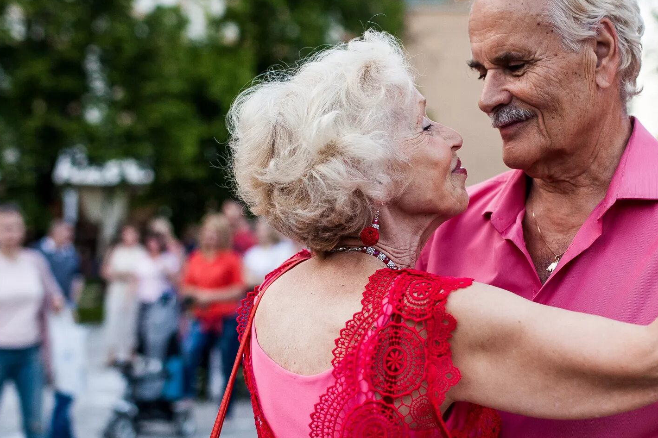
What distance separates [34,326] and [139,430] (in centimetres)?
258

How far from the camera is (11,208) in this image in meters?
7.40

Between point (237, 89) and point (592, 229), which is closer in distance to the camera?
point (592, 229)

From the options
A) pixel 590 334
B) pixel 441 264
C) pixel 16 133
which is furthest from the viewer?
pixel 16 133

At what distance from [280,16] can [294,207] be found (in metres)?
24.5

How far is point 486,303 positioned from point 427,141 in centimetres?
45

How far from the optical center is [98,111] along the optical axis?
22024 mm

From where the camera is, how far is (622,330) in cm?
142

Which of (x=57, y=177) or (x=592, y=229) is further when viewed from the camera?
(x=57, y=177)

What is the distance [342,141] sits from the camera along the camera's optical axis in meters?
1.73

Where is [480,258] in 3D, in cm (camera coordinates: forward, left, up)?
(206, -33, -9)

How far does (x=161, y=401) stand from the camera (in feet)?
30.7

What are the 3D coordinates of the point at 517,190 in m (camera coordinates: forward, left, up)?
(2.14, -0.43, 0.06)

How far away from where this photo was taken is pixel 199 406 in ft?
36.9

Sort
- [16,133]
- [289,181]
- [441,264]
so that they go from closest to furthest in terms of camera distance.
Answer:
[289,181]
[441,264]
[16,133]

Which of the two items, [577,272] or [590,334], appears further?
[577,272]

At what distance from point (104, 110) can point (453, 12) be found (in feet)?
50.5

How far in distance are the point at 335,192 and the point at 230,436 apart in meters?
7.82

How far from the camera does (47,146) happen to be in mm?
21333

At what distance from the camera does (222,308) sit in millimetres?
10213

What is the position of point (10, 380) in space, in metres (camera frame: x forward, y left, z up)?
(7.18, 2.35, -1.21)

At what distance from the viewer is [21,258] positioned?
23.8ft

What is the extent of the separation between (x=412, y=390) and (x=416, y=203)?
1.42ft
